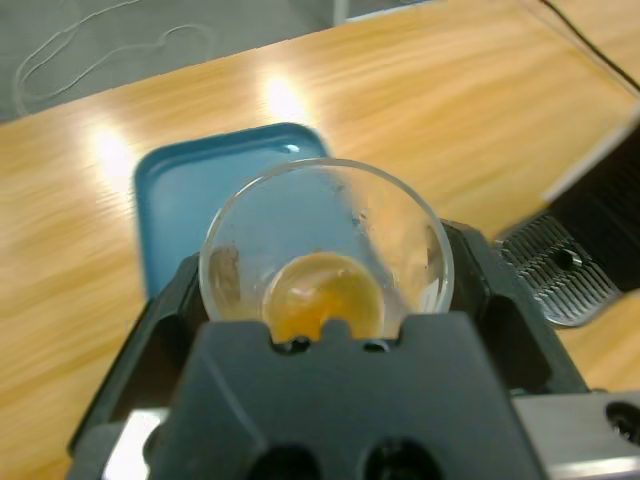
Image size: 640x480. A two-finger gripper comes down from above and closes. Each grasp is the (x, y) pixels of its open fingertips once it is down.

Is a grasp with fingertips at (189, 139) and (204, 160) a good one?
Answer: Yes

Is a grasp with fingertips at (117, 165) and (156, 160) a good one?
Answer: No

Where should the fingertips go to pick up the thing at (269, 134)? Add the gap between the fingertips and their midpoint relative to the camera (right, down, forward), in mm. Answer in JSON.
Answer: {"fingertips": [[197, 128], [238, 165]], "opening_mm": 62, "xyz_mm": [-102, -105, 277]}

